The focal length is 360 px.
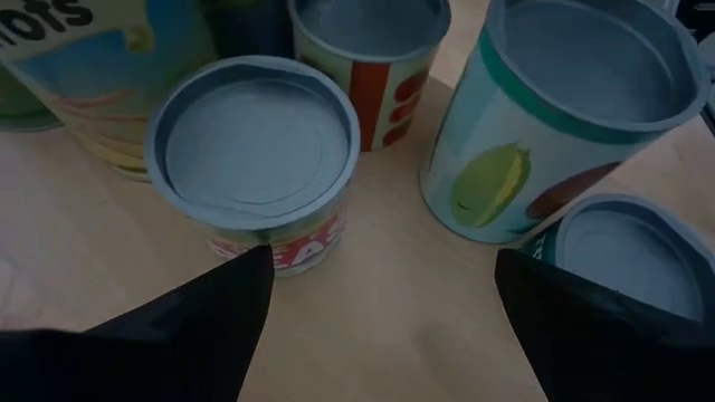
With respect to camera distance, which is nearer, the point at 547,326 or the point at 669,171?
the point at 547,326

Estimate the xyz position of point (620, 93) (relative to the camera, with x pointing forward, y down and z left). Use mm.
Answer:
(112, -35, -82)

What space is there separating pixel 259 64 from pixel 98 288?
10.6 cm

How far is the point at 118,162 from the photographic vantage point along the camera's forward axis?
0.492ft

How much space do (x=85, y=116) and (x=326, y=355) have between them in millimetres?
119

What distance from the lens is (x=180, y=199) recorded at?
0.098 metres

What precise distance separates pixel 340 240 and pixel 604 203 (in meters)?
0.107

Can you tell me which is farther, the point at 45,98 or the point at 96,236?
the point at 96,236

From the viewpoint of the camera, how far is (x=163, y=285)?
141 mm

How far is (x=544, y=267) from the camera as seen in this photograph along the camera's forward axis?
0.090 metres

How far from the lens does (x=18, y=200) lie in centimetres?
15.1

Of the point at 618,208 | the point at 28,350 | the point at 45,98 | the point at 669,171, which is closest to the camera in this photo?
the point at 28,350

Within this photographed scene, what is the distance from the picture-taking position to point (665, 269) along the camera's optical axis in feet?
0.447

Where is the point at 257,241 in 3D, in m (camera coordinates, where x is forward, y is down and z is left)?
(0.106, 0.011, 0.030)

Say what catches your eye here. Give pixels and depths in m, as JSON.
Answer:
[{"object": "short red-labelled can", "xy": [255, 156], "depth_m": 0.108}]

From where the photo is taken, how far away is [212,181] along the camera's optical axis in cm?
10.4

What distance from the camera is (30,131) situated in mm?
164

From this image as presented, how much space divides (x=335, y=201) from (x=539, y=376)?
0.227 ft
